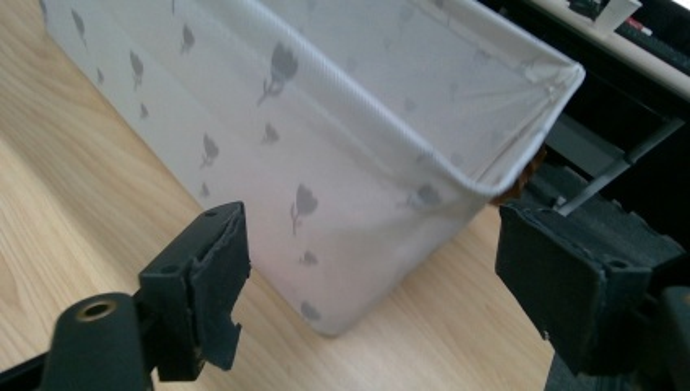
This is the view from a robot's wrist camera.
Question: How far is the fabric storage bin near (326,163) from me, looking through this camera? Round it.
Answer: 19 cm

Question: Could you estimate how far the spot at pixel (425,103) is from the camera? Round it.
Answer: 44 cm

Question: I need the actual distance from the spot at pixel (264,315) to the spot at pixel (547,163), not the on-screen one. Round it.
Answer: 213 cm

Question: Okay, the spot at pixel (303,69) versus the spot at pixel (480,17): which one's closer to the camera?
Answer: the spot at pixel (303,69)

